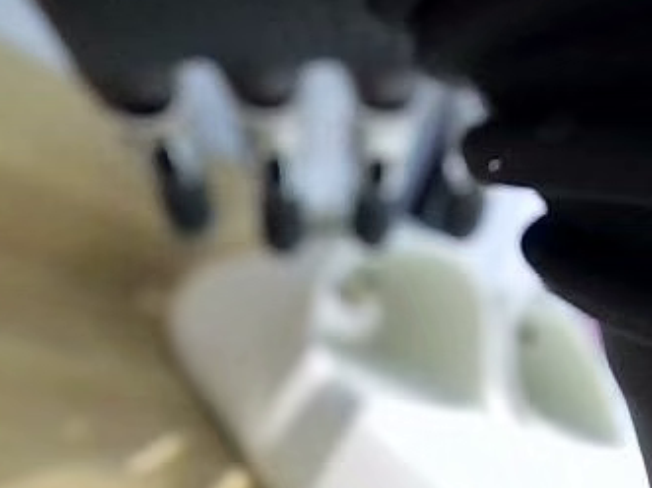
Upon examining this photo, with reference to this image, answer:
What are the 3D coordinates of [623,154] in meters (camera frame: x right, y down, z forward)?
(0.030, -0.009, 0.064)

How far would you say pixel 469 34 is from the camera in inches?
2.92

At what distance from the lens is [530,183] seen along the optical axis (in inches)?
2.96

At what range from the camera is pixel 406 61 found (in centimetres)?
11.3

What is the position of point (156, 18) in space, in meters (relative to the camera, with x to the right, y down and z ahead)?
(-0.026, -0.034, 0.102)

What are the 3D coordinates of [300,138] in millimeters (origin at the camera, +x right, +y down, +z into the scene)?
(-6, -24, 149)

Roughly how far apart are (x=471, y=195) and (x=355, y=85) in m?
0.07

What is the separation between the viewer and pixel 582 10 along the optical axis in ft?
0.21

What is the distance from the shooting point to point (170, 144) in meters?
0.14

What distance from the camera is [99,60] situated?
0.372 ft

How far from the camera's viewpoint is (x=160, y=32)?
0.10 m

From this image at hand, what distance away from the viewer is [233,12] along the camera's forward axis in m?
0.10

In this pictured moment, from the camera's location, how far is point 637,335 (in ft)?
0.24
